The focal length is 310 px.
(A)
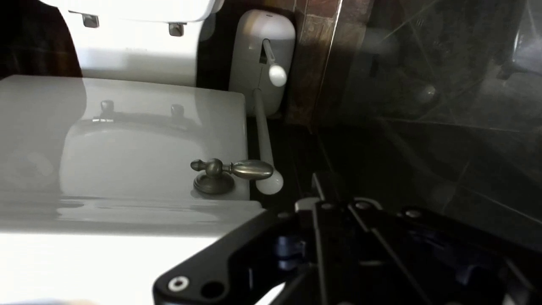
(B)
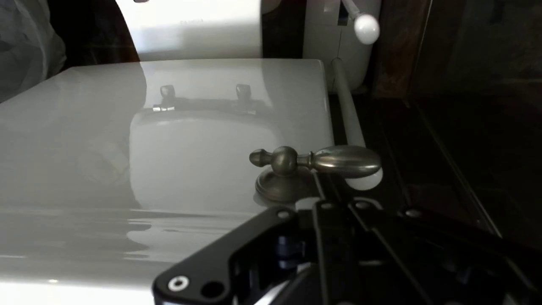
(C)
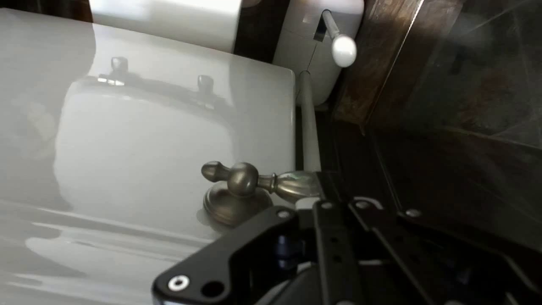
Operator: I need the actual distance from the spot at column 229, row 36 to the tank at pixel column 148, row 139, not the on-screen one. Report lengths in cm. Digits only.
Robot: 27.3
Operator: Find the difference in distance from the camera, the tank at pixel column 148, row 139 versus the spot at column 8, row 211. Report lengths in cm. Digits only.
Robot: 7.8
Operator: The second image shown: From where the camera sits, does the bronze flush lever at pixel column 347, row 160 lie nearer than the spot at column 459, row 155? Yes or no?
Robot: yes
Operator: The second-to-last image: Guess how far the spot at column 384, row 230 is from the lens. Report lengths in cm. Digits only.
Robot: 10.3
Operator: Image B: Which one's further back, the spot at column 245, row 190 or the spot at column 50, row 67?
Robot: spot at column 50, row 67
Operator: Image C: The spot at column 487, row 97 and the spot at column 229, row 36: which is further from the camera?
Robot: spot at column 487, row 97
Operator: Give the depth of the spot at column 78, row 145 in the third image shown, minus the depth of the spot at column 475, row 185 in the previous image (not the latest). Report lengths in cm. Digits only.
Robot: -23.9
